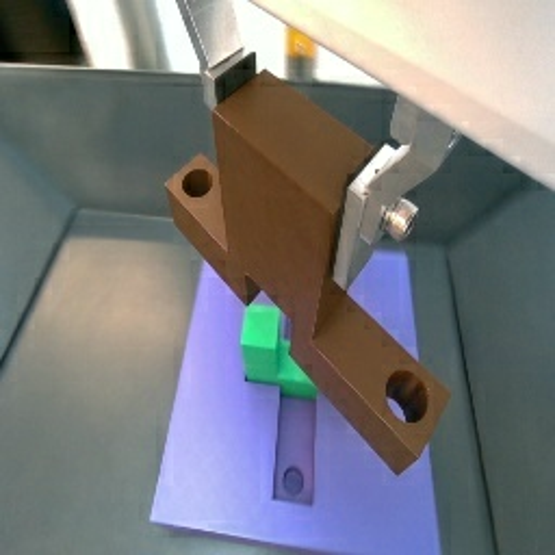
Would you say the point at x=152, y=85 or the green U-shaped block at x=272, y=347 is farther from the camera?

point at x=152, y=85

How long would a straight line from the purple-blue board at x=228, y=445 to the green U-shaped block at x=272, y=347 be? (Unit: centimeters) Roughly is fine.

8

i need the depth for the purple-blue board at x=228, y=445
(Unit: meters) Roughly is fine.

0.30

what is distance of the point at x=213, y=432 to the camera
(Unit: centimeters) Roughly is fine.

30

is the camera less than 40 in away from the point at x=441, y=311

yes

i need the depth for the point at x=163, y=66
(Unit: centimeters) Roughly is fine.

47

